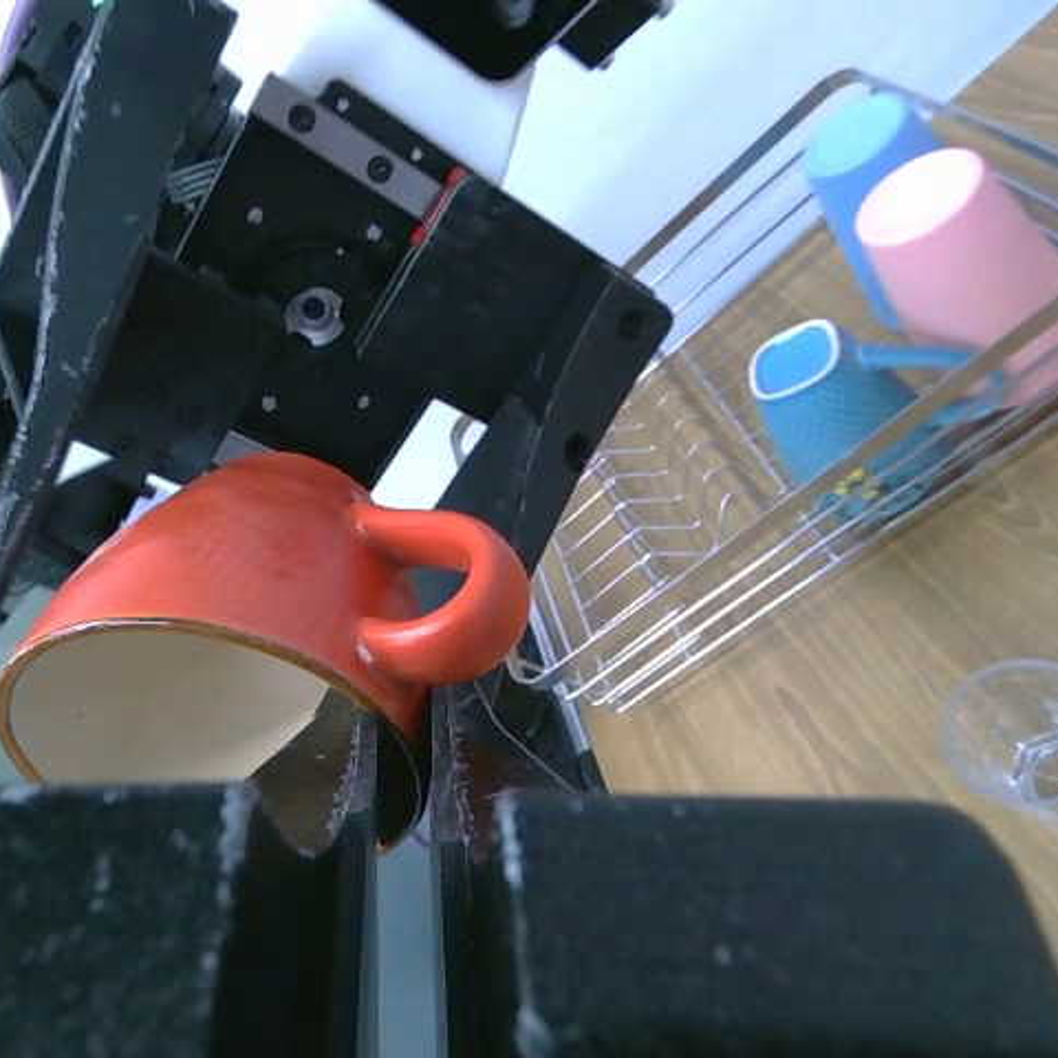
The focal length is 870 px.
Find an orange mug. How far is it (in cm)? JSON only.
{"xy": [219, 618], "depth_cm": 11.3}
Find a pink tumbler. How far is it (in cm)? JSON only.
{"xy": [964, 263], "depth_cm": 41.8}
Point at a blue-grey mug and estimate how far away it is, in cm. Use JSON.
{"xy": [827, 386], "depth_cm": 44.8}
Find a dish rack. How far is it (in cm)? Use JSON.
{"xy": [684, 538], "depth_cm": 64.7}
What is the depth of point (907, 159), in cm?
46.7
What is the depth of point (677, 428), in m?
0.717
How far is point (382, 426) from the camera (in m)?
0.233
